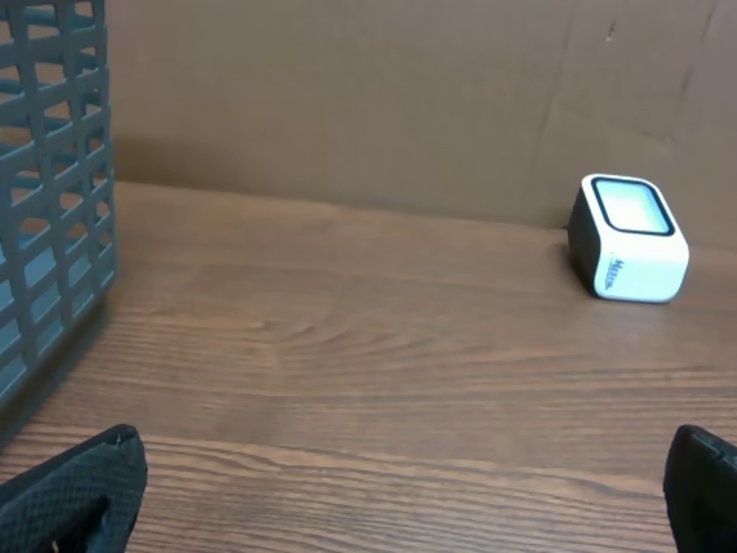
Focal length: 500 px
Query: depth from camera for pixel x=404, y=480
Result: 0.29 m
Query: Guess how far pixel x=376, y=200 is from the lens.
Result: 0.62 m
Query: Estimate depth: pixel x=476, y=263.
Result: 0.52 m
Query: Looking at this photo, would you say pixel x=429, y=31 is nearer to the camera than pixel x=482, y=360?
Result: no
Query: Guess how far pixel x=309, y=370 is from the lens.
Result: 0.36 m
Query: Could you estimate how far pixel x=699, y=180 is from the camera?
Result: 0.58 m
